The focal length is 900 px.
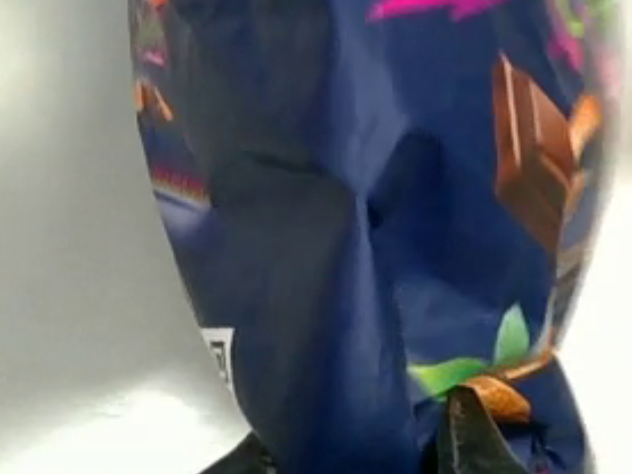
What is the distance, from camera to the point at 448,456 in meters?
0.105

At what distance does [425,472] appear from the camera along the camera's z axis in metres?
0.104

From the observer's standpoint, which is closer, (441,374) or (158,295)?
(441,374)

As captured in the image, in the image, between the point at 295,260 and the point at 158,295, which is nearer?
the point at 295,260

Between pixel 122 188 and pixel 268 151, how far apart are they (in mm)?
119

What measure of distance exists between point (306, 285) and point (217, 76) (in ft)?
0.109

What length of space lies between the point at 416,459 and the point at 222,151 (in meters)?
0.048

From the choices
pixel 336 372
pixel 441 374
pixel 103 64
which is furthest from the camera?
pixel 103 64

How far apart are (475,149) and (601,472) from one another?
0.209 metres

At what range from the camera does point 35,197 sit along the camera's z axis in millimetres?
220

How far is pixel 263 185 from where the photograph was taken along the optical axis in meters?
0.117

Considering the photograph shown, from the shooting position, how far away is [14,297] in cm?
22.0

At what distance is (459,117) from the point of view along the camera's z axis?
0.374ft

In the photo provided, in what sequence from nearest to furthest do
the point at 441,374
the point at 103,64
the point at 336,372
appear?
1. the point at 336,372
2. the point at 441,374
3. the point at 103,64

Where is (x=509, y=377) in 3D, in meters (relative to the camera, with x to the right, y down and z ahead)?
(0.031, 0.022, 0.138)

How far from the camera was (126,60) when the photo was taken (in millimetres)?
225

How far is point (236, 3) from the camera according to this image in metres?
0.119

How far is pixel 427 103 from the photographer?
0.366 feet

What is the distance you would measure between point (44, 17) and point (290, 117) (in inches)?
4.98

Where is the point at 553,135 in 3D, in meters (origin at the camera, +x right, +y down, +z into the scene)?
(0.033, -0.014, 0.124)

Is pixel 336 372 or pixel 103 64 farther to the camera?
pixel 103 64

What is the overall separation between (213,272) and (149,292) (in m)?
0.113

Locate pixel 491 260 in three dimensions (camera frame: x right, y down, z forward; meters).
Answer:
(0.024, 0.003, 0.121)
